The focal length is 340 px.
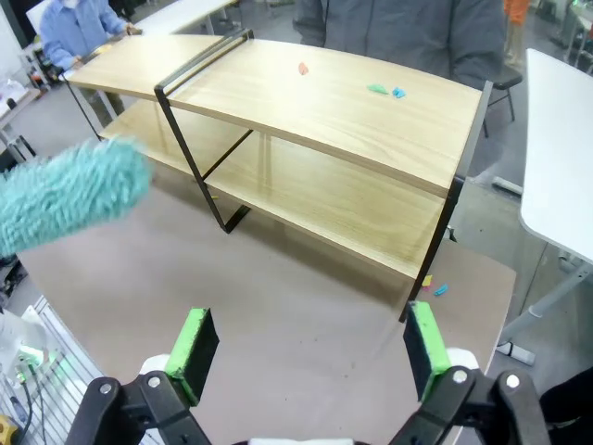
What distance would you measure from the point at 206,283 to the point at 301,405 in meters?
0.30

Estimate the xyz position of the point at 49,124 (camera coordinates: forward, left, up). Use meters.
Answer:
(2.685, 2.567, 1.075)

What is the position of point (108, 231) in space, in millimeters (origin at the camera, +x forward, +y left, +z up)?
(754, 474, -7)

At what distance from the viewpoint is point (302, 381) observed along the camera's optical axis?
519 millimetres

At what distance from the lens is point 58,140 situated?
8.031 ft

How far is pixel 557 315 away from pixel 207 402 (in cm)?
156.6

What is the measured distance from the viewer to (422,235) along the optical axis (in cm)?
46.7

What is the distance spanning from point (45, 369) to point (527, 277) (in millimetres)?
1944

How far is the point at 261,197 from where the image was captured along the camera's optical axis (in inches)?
21.42

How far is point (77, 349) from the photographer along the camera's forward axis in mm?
732

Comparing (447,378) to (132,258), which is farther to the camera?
(132,258)

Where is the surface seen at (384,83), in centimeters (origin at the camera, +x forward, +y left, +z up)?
(39.6, -11.4, 18.7)

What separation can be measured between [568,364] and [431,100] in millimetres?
1498

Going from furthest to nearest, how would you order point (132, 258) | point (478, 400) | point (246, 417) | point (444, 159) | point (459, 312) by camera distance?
point (132, 258)
point (459, 312)
point (246, 417)
point (444, 159)
point (478, 400)

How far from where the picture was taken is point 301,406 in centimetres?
49.6

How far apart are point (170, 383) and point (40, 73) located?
199.85 inches

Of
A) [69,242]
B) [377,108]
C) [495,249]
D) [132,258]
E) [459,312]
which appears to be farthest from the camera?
[495,249]

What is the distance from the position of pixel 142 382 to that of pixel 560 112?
52.81 inches

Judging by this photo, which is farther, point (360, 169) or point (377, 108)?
point (360, 169)

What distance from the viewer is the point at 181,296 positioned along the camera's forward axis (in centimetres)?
63.4

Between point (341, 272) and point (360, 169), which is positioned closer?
point (360, 169)

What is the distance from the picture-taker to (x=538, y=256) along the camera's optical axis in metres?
1.41

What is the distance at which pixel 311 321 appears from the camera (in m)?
0.58
